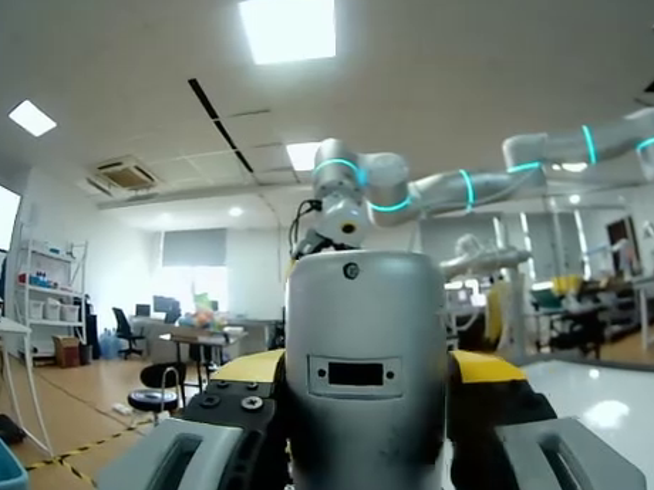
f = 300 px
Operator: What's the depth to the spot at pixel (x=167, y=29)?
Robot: 1.42 meters.
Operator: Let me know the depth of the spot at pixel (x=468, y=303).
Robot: 4.43 meters.
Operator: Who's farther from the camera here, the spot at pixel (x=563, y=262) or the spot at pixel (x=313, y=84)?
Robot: The spot at pixel (x=563, y=262).
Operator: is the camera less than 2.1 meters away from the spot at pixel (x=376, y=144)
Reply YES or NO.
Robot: NO.
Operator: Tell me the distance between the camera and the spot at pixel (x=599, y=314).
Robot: 1.61 meters.
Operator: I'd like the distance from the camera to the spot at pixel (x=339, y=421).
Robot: 0.07 meters.
